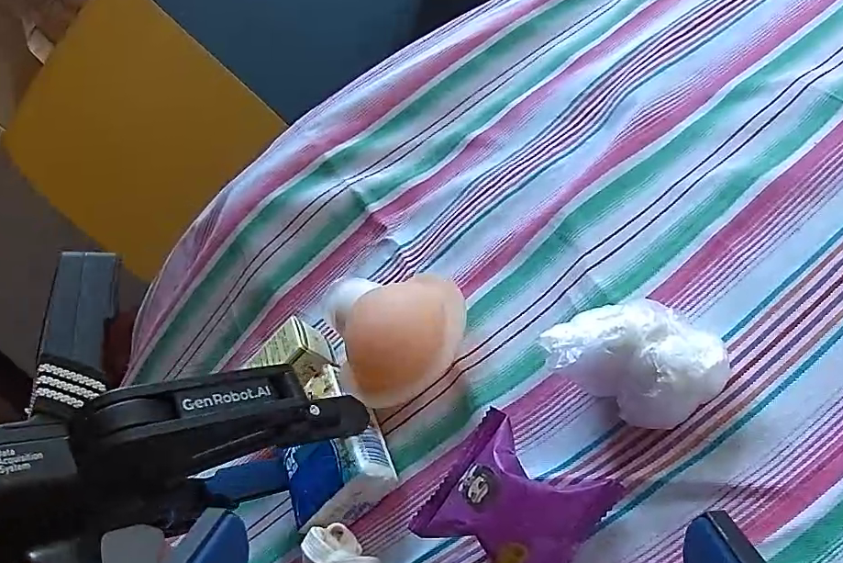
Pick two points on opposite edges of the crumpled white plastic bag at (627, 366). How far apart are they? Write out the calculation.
True size ≈ 3.9 cm
Opposite edges: (604, 399), (669, 310)
Size in the image = √((669 - 604)² + (399 - 310)²) = 110 px
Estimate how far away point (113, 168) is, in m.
0.761
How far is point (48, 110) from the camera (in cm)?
68.6
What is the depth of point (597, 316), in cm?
20.1
